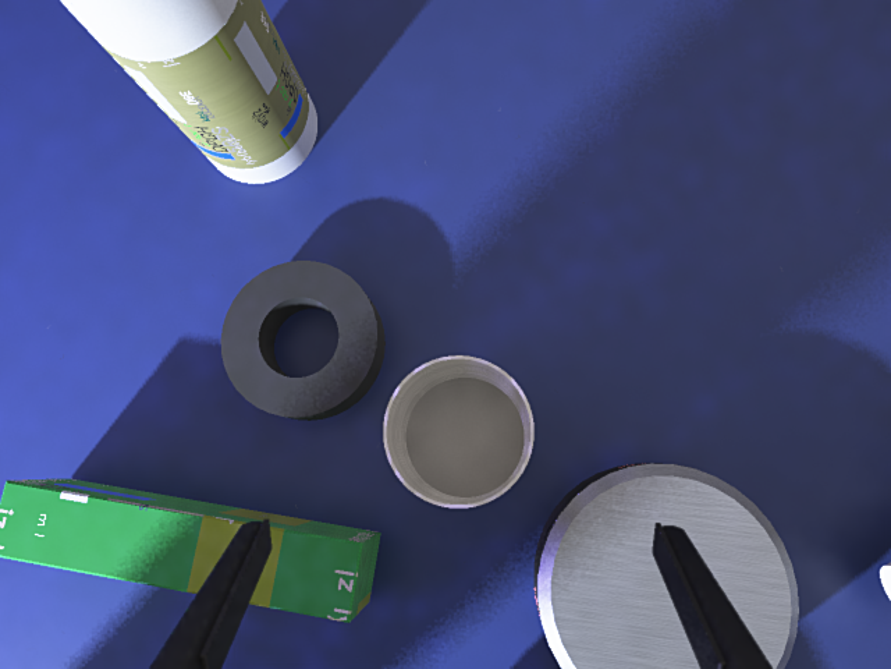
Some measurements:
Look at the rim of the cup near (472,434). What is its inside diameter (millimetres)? 47 millimeters
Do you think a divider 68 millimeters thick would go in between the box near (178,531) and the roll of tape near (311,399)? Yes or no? No
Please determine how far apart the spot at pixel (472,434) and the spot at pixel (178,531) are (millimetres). 112 millimeters
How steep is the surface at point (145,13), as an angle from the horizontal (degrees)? 67°
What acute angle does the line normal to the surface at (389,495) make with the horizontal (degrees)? 90°
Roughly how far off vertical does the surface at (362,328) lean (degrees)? 90°
